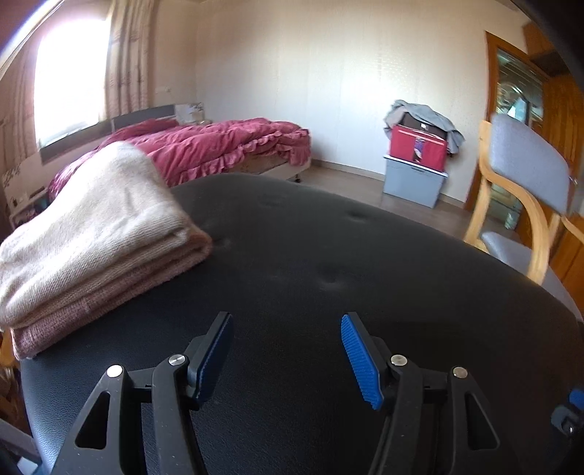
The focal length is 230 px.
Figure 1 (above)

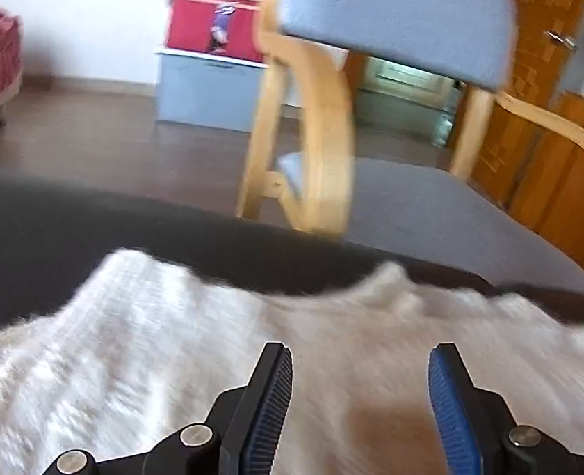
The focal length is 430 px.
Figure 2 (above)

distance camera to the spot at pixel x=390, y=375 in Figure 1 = 0.068m
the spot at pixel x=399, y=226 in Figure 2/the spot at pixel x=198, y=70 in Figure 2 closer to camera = the spot at pixel x=399, y=226 in Figure 2
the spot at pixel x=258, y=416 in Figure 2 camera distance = 0.085m
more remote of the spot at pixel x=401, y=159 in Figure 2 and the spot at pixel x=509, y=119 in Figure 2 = the spot at pixel x=401, y=159 in Figure 2
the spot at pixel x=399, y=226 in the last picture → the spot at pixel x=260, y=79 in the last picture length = 1.431m
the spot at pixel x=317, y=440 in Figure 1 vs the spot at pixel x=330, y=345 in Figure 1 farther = the spot at pixel x=330, y=345 in Figure 1
